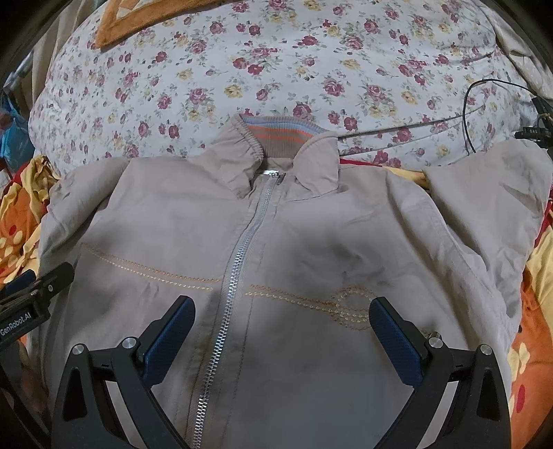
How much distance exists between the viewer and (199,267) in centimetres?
15.9

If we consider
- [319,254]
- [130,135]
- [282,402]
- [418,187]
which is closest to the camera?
[282,402]

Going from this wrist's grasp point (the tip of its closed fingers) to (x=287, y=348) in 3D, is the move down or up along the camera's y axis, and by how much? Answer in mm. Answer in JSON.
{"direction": "down", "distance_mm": 32}

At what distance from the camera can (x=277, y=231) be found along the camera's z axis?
18.1 cm

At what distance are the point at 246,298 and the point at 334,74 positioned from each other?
1.007 feet

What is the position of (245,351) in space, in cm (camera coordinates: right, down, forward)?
(-2.1, 7.0, 11.6)

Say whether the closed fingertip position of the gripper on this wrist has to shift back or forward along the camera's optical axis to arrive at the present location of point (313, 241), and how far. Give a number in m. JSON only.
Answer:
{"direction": "forward", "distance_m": 0.042}

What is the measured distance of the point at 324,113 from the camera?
0.819 ft

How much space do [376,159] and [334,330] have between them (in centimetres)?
25.3

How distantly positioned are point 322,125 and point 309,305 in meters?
0.235

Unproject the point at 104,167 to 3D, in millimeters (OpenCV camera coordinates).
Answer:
(-278, -110, 236)

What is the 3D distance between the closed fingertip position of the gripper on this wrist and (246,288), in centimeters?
2.9

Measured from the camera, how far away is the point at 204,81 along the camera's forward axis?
24.5cm

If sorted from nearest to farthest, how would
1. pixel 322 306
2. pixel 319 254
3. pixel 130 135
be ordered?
pixel 322 306 < pixel 319 254 < pixel 130 135

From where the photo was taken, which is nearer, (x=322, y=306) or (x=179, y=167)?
(x=322, y=306)

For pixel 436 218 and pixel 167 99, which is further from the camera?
pixel 167 99

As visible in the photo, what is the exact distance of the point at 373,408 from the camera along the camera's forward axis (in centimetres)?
8.5

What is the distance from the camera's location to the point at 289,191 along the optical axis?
221 mm

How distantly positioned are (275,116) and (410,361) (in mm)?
295

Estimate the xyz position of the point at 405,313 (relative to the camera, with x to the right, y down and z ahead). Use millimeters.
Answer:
(87, 53, 121)

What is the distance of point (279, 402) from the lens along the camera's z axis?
0.094m

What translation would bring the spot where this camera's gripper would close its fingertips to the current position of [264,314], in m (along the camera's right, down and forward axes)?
(-0.011, 0.014, 0.003)

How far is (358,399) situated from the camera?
0.091 m

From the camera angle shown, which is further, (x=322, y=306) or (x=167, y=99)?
(x=167, y=99)

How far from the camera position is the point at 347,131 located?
25.5 centimetres

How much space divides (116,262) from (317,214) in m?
0.195

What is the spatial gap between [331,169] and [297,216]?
6.7 cm
